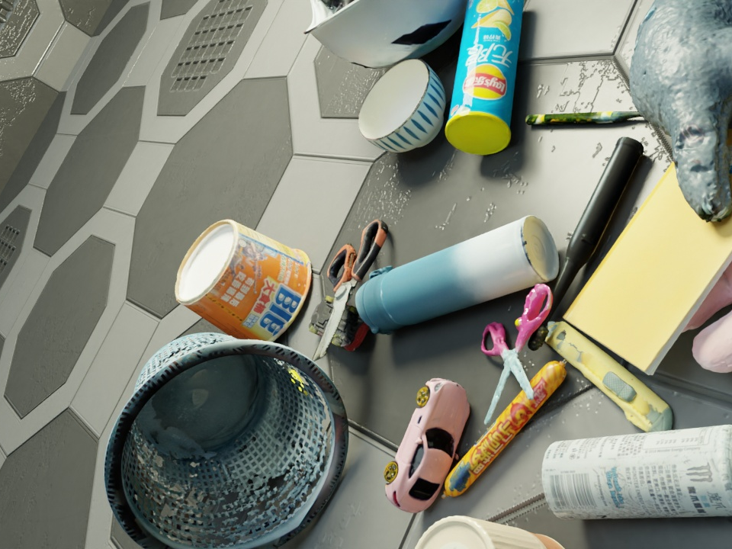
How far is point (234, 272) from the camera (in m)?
0.843
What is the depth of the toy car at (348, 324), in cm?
80.7
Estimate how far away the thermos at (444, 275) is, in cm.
69.6
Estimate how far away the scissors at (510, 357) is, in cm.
62.0
